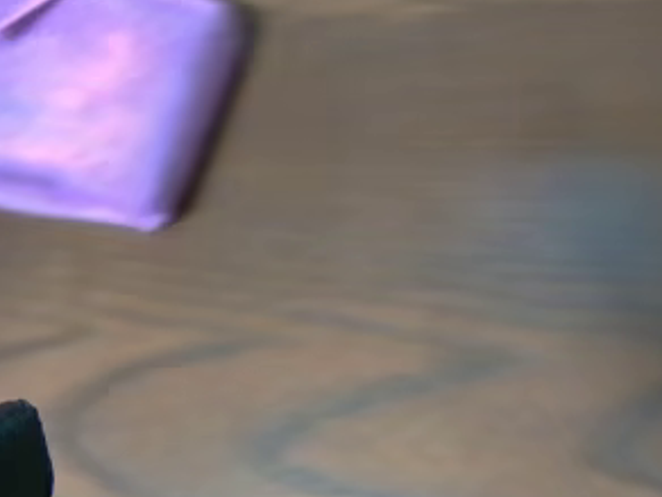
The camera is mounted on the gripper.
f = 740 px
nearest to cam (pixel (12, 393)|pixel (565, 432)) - pixel (565, 432)
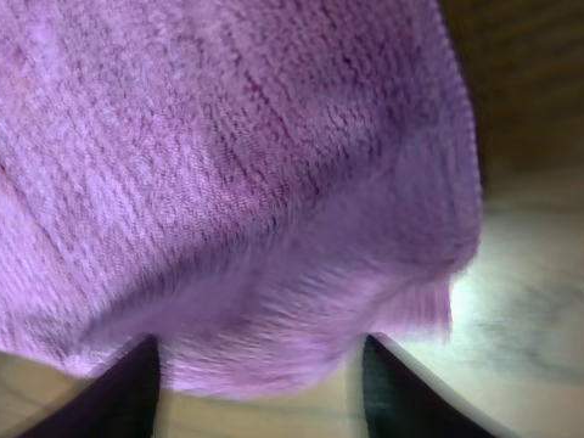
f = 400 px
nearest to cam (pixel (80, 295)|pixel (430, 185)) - pixel (430, 185)
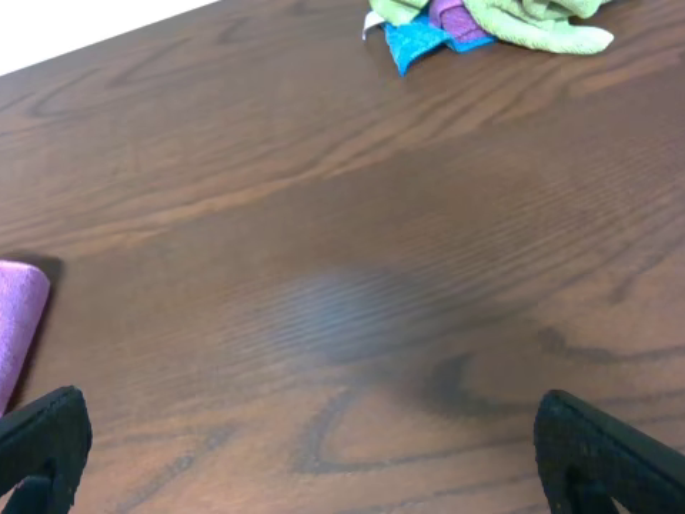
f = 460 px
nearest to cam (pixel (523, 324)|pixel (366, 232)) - pixel (523, 324)
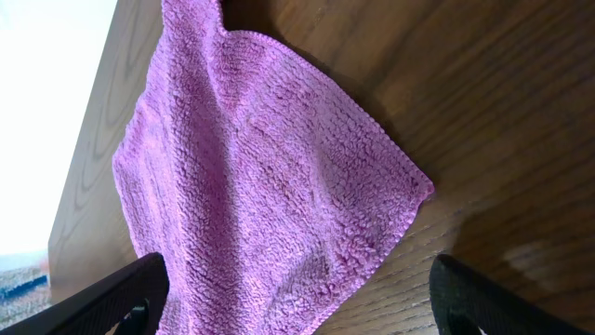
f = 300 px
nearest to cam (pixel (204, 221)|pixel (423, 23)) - pixel (423, 23)
